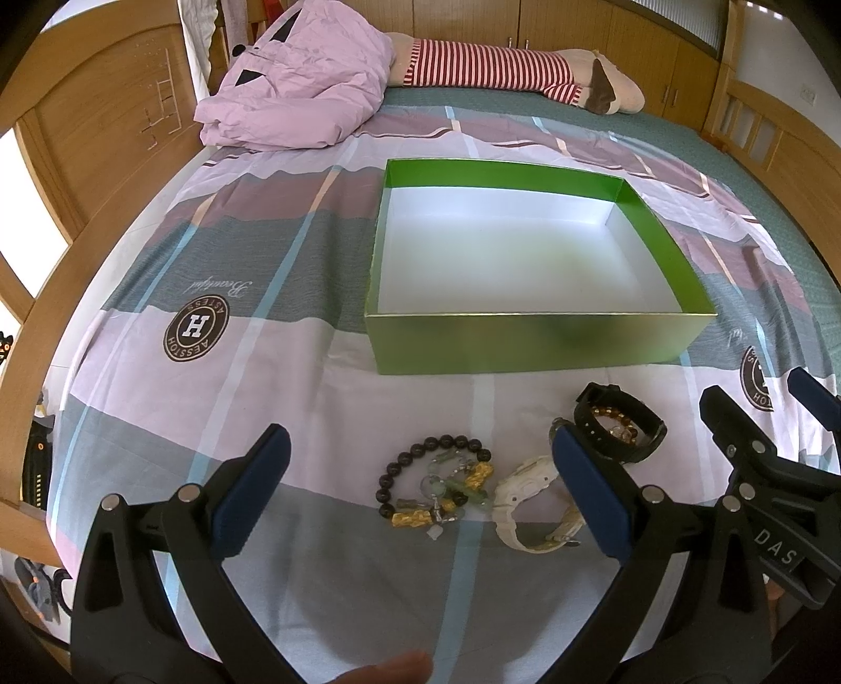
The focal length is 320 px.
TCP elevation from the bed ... 8.5 cm
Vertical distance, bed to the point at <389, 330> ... 5.7 cm
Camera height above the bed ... 21.2 cm
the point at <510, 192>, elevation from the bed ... 3.3 cm
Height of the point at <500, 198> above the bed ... 2.5 cm
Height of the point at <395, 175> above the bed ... 5.1 cm
